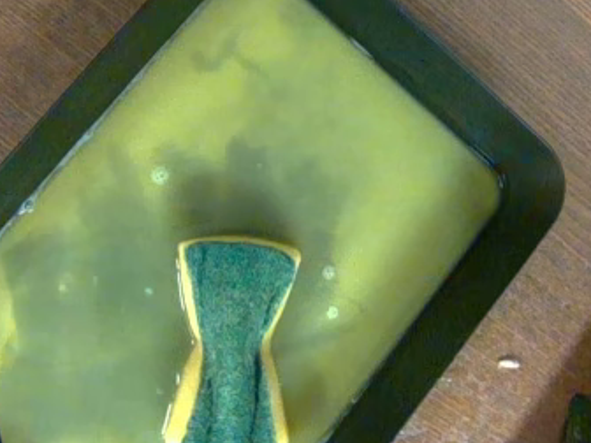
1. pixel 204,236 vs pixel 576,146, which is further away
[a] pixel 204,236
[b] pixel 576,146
[b]
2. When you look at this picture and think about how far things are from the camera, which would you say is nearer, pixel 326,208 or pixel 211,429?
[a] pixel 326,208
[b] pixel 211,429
[b]
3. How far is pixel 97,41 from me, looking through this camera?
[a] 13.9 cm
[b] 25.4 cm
[b]
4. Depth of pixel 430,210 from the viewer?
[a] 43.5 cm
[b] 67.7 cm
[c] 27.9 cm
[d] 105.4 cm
[c]
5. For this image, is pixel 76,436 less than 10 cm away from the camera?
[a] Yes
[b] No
[b]
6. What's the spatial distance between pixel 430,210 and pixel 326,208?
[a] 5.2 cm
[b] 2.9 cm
[a]
